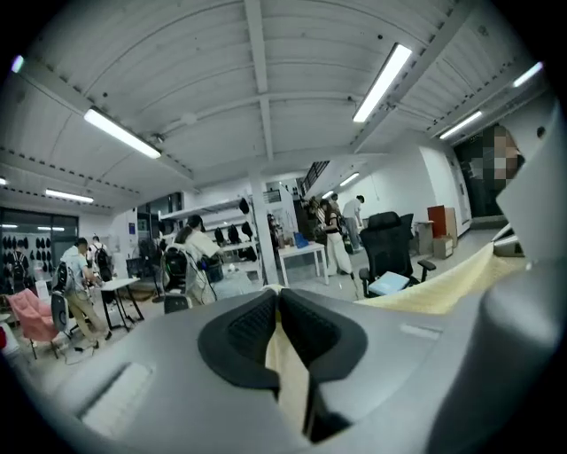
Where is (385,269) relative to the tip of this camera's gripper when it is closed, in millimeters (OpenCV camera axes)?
(1073, 403, 996)

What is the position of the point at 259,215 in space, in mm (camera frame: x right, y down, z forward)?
(-420, -174, 2788)

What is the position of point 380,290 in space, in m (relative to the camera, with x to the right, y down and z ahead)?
(0.845, 0.553, 0.890)

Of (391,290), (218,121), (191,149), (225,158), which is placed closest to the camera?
(391,290)

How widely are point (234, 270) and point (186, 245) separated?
3.147ft

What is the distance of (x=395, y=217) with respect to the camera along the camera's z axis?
1.107 m

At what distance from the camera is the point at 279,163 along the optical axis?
287.3 centimetres

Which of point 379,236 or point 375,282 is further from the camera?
point 379,236

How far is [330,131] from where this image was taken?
89.59 inches

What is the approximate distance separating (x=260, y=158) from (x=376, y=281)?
3.011m

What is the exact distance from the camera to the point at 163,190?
280.2 cm

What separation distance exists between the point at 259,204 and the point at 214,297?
6.620 feet

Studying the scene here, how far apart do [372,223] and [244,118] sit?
2.240 m

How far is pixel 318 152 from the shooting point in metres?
2.841

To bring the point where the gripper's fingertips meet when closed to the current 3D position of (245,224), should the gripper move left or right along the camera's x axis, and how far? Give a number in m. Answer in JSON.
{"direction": "left", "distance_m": 0.559}

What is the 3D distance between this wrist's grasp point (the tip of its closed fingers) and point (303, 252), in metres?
2.206

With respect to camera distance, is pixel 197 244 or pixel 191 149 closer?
pixel 197 244

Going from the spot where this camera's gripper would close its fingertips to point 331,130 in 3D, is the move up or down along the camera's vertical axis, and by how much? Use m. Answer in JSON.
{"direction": "up", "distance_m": 1.918}

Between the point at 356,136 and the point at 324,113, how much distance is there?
1.199m

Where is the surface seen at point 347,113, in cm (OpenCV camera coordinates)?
(117.6, -190.6, 174.8)

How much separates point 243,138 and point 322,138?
5.426ft

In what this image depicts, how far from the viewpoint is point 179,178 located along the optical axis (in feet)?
9.057

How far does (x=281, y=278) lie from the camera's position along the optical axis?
9.348 feet

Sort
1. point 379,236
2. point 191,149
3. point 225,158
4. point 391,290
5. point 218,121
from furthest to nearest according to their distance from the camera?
1. point 225,158
2. point 191,149
3. point 218,121
4. point 379,236
5. point 391,290

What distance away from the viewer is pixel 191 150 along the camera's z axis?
2.057 metres

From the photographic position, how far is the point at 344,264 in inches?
96.16

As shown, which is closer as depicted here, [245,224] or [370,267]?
[370,267]
